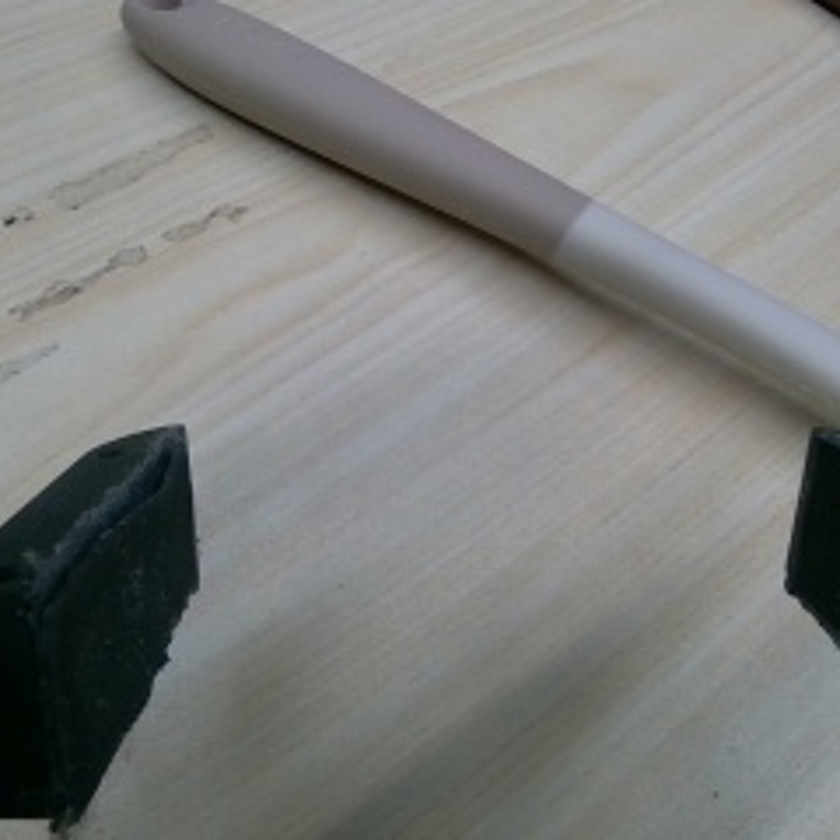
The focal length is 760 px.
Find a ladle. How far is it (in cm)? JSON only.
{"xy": [281, 82], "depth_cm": 17.0}
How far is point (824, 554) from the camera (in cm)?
9.0
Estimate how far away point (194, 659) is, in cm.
11.9
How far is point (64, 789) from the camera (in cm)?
6.6
